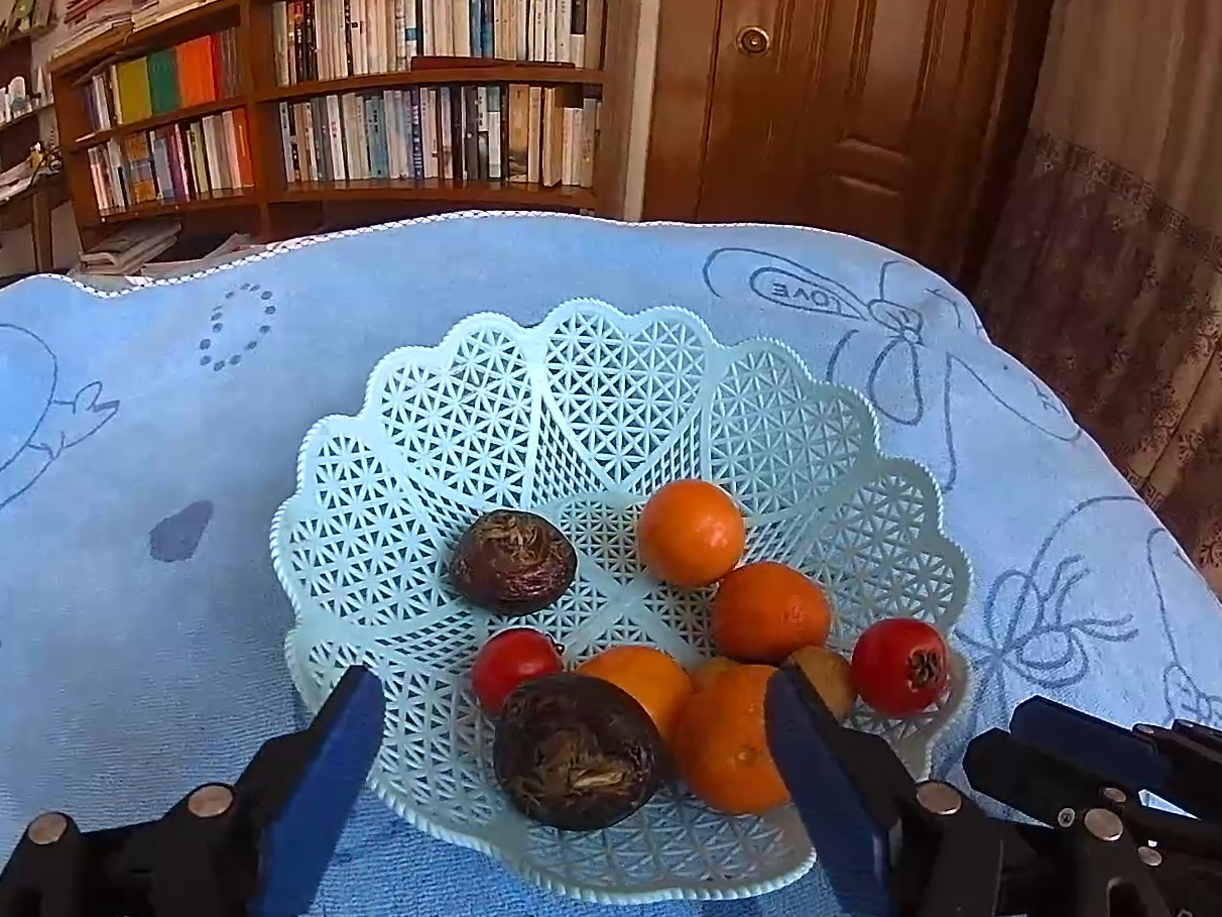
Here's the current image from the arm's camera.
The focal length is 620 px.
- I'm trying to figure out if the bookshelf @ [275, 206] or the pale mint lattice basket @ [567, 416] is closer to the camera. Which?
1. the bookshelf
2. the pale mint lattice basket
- 2.
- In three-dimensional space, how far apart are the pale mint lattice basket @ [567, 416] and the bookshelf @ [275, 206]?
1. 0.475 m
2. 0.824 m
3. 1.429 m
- 3.
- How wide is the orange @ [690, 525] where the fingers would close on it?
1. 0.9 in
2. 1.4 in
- 2.
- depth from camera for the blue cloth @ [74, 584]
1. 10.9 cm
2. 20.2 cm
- 2.
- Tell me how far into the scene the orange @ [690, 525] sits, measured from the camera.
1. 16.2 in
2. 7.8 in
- 2.
